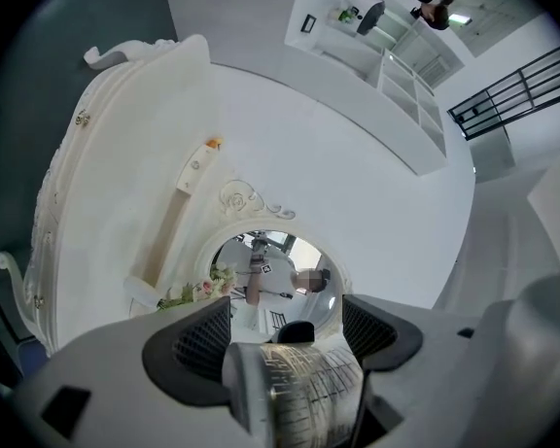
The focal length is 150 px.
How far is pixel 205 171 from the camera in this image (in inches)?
16.14

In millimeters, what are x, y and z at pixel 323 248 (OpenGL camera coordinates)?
(170, -96, -558)

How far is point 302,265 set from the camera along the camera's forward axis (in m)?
0.583

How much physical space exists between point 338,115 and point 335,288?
916mm

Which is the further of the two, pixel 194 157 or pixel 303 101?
pixel 303 101

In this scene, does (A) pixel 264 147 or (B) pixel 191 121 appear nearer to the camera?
(B) pixel 191 121

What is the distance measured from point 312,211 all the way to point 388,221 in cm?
45.1

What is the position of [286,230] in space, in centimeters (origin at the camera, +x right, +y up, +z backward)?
(2.3, -2.5, -54.6)

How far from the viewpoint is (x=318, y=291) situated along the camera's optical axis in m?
0.577

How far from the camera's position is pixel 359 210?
25.58 inches

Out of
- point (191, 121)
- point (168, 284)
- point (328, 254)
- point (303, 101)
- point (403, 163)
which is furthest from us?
point (403, 163)

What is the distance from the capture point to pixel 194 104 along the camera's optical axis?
0.295 m

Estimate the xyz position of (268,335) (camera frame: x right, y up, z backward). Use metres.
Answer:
(-0.050, -0.467, -0.524)

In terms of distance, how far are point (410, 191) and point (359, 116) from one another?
568mm

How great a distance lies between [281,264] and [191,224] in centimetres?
36.5

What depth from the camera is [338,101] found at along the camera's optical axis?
63.0 cm

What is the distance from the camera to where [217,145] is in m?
0.450

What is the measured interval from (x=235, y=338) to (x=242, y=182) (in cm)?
61.4

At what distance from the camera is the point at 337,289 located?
0.564 meters

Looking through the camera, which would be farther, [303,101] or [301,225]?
[303,101]

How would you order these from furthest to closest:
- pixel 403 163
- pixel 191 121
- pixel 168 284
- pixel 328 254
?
pixel 403 163 → pixel 328 254 → pixel 168 284 → pixel 191 121

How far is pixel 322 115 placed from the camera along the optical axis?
2.220ft

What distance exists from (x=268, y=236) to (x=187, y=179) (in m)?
0.348
